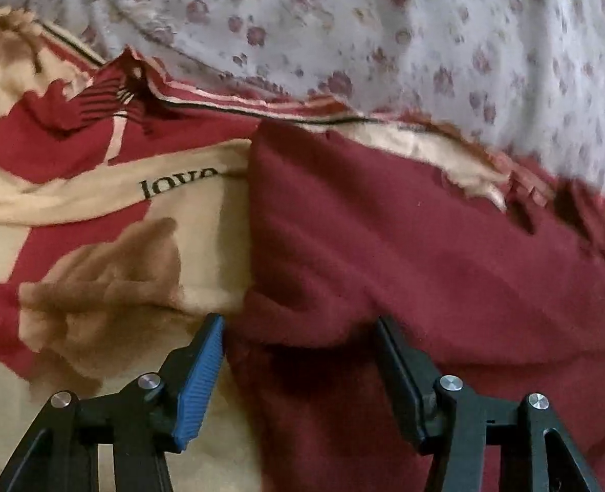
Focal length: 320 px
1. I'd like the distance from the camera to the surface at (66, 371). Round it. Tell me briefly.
About 11 cm from the camera.
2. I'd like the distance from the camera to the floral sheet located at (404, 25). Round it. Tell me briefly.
About 25 cm from the camera.
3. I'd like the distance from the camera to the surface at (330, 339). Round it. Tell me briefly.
About 11 cm from the camera.
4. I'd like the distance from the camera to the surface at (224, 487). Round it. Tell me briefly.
About 9 cm from the camera.
